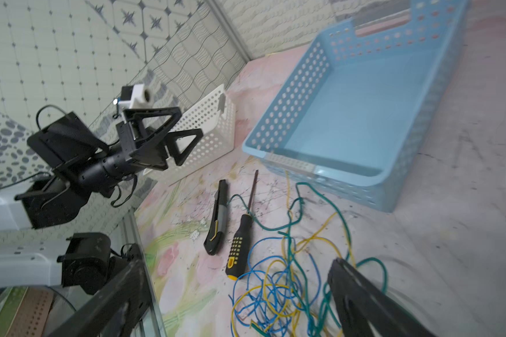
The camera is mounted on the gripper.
Input: Quick check: is the screwdriver at (x=236, y=266) more than 50 cm away from the fingertips on the gripper, as the crow flies? Return a boolean.
Output: False
Input: Image-space vertical direction of the screwdriver at (x=236, y=266) relative to the blue basket at (x=339, y=129): up or down?
Output: Down
Input: Taking the blue basket at (x=339, y=129) as the fixed target, in which direction, right or left, must the screwdriver at (x=236, y=266) travel within the frame?
Output: Right
Input: The blue basket at (x=339, y=129) is where the black-and-yellow knife at (x=215, y=236) has to end up. Which way does it move, left or right?
Output: Right
Input: In the image, should the blue basket at (x=339, y=129) move up or down to reach the black-and-yellow knife at (x=215, y=236)?
Output: Down
Input: Moving the gripper 40 cm ahead, are its fingertips left short of the blue basket at (x=339, y=129)? Return a boolean.
Output: False
